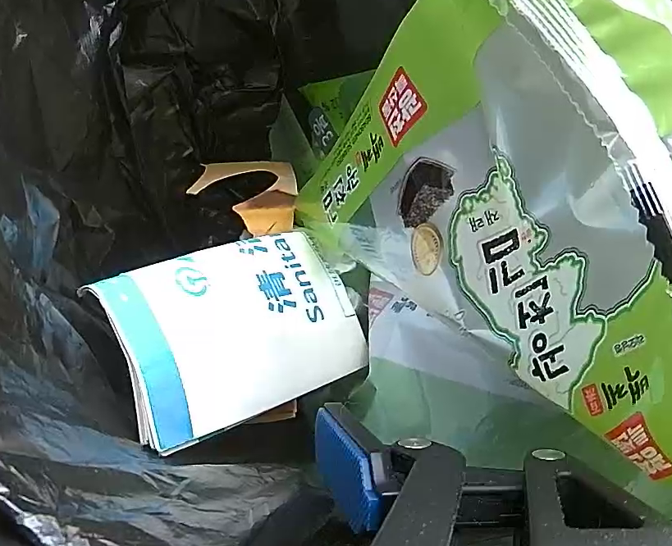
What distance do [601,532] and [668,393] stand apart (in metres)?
0.038

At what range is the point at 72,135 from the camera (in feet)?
0.669

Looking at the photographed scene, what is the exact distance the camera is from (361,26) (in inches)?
10.16

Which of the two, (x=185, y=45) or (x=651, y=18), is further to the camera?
(x=185, y=45)

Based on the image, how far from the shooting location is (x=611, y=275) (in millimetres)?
111

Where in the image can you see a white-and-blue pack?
[239,343]

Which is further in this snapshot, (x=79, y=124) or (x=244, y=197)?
(x=244, y=197)

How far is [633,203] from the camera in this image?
0.099 m

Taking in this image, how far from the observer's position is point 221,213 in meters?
0.290

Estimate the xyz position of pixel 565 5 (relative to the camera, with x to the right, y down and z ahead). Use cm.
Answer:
(4.9, -5.3, 10.9)

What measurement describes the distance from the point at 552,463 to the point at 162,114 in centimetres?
21.5

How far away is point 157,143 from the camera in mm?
252

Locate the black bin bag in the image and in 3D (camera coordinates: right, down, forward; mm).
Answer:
(66, 147), at (-95, -46, 202)

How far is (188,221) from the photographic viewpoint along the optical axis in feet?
0.910

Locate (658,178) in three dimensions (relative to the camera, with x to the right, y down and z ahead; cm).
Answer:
(5.6, -1.6, 9.3)

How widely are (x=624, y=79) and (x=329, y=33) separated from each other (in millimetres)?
182

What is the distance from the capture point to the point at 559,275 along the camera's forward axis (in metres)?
0.126

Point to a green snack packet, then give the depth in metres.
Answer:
(616, 212), 0.106 metres

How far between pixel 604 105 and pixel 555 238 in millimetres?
34
